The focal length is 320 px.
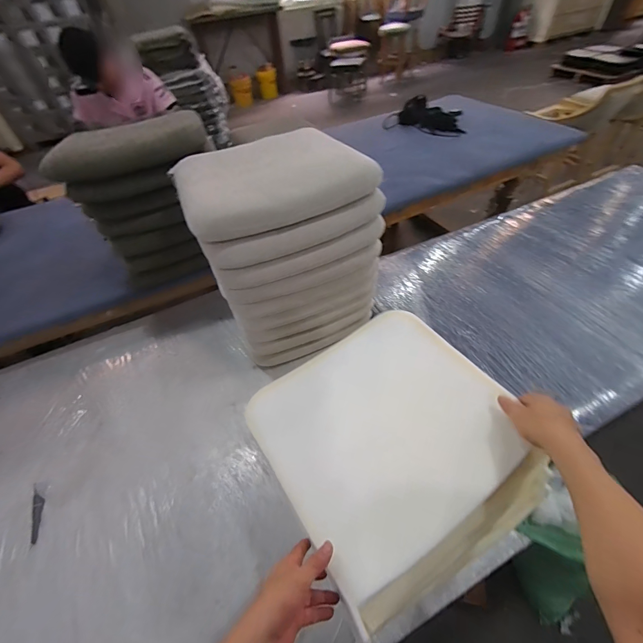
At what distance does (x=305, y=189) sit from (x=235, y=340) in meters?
0.630

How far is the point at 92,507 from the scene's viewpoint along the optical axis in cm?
81.6

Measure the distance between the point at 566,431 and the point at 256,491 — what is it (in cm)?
69.6

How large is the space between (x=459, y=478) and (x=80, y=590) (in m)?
0.868

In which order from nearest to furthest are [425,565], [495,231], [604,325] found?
[425,565] < [604,325] < [495,231]

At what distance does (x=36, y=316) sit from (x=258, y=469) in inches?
40.38

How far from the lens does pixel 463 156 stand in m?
1.555

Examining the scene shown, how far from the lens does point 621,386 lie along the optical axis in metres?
0.924

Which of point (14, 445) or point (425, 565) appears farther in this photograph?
point (14, 445)

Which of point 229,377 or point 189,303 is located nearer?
point 229,377

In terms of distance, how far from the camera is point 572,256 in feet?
4.171

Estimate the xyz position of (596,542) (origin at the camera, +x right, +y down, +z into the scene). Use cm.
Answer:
(30.1, 24.2, 34.2)

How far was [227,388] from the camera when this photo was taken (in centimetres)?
101.3

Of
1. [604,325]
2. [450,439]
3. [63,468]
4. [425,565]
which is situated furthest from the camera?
[604,325]

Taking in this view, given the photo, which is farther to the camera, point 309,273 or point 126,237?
point 126,237

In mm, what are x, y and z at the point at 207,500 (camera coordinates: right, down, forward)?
(-291, 457, 799)

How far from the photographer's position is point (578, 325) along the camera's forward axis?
3.403 ft

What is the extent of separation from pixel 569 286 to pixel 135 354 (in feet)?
5.265

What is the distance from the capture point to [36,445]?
3.070 feet

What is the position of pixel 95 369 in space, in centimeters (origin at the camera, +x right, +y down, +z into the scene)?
(-79.3, 16.9, 110.9)

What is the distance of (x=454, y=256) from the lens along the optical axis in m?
1.351

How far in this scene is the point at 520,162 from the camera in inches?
62.54

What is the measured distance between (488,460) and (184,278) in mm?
1141
